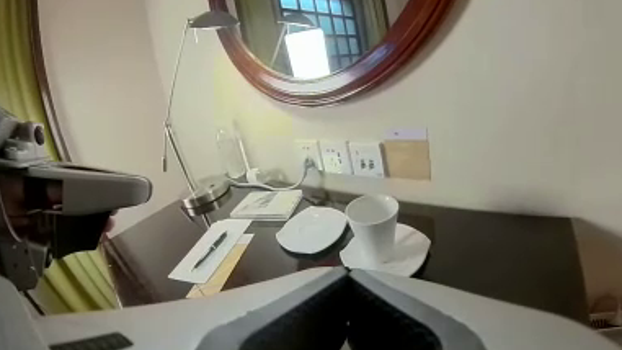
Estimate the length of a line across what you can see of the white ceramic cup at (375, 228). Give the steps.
True size ≈ 6.3 cm
Opposite edges: (351, 228), (394, 228)
Size in the image = 394 - 351 = 43 px
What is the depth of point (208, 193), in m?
0.737
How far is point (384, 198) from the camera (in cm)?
40.5
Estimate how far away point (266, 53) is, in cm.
63.9
